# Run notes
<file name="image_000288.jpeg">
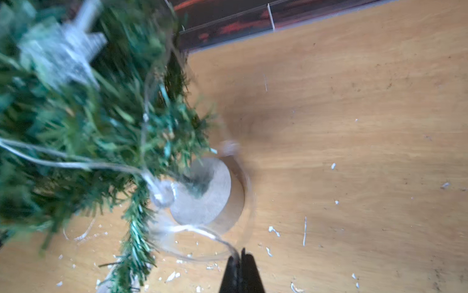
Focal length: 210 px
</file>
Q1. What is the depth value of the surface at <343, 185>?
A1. The picture puts the surface at <343, 185> at a depth of 0.258 m.

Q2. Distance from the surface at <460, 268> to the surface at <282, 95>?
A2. A straight line from the surface at <282, 95> to the surface at <460, 268> would be 0.288 m long.

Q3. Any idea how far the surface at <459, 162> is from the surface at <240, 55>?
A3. Between the surface at <459, 162> and the surface at <240, 55>, the distance is 0.399 m.

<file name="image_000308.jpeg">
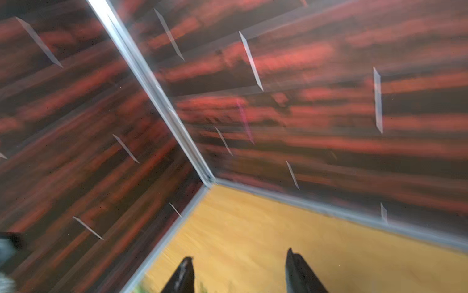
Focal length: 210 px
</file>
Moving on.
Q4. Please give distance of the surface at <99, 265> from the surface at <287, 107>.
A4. The distance separating the surface at <99, 265> and the surface at <287, 107> is roughly 0.763 m.

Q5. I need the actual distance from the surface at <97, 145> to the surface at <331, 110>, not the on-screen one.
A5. The distance of the surface at <97, 145> from the surface at <331, 110> is about 0.688 m.

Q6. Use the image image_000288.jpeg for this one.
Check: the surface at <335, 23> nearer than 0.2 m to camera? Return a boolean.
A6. false

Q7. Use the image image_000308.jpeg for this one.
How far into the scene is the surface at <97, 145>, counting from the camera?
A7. In camera coordinates, the surface at <97, 145> has a depth of 0.672 m.

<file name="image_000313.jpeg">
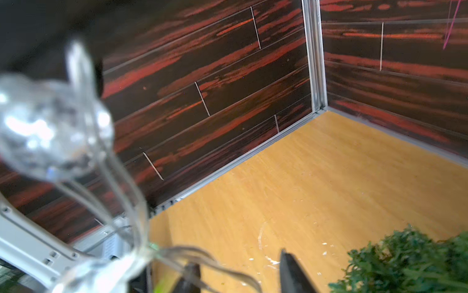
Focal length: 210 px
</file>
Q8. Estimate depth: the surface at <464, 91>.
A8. Looking through the camera, the surface at <464, 91> is about 0.409 m away.

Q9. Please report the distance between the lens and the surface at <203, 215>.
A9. In this image, the depth of the surface at <203, 215> is roughly 0.582 m.

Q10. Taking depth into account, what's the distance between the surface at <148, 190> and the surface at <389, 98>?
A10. From the surface at <148, 190> to the surface at <389, 98> it is 0.775 m.

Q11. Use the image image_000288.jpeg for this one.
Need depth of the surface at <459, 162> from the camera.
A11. The estimated depth of the surface at <459, 162> from the camera is 0.223 m.

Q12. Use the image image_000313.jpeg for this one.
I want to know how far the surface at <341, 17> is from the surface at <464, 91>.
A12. The surface at <341, 17> and the surface at <464, 91> sit about 0.341 m from each other.

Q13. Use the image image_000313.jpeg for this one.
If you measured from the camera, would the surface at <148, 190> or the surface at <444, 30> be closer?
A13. Of the surface at <444, 30> and the surface at <148, 190>, the one nearer the lens is the surface at <444, 30>.

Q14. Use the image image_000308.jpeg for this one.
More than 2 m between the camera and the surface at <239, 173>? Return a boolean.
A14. false

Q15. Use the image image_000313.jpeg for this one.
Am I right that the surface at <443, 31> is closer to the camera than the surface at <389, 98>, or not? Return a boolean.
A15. true

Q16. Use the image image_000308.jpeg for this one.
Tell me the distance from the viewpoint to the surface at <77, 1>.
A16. Judging by eye, the surface at <77, 1> is 0.613 m from the camera.

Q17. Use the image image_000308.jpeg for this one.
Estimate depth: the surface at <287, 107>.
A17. The camera sees the surface at <287, 107> at a depth of 0.473 m.

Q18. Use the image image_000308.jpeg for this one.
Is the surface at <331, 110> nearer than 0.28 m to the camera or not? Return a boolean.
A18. false

